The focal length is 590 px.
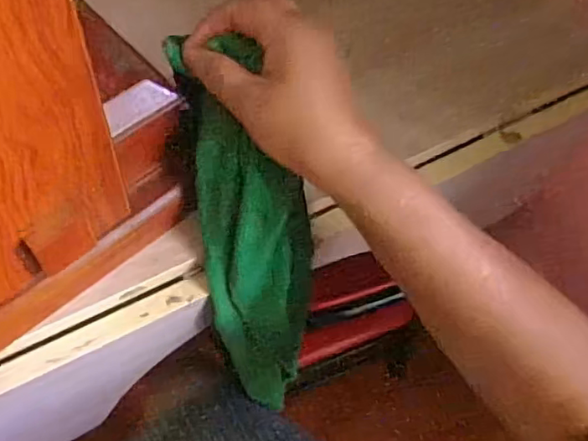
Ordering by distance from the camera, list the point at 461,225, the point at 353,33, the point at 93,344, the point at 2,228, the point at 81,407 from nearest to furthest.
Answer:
the point at 2,228 → the point at 461,225 → the point at 93,344 → the point at 81,407 → the point at 353,33

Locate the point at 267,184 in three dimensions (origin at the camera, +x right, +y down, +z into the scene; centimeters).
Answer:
(-1.7, -2.3, 37.4)

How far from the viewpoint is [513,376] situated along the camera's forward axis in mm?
348

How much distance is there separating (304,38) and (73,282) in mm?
208

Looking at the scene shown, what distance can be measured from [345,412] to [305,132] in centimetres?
68.9

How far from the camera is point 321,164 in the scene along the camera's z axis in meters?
0.341

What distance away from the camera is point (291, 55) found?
13.23 inches

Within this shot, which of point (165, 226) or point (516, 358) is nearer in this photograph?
point (516, 358)

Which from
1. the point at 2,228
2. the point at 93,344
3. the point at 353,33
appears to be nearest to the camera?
the point at 2,228

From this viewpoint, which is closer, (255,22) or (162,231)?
(255,22)

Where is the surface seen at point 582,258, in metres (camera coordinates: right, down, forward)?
(0.319, 0.043, 0.695)

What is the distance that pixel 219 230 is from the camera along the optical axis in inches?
15.50

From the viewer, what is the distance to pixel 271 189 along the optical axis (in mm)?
376

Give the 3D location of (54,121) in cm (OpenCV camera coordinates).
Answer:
(-11.7, -4.8, 28.1)

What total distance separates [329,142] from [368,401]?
0.653 m

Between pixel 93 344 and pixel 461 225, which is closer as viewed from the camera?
pixel 461 225

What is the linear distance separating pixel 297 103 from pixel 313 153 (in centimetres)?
2.9

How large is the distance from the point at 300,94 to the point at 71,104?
12.4cm

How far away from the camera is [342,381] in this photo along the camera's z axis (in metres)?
0.925

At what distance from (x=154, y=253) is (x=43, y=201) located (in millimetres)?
105

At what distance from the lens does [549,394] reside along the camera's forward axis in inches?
13.11

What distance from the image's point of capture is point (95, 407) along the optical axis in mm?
483

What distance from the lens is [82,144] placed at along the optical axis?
0.308m
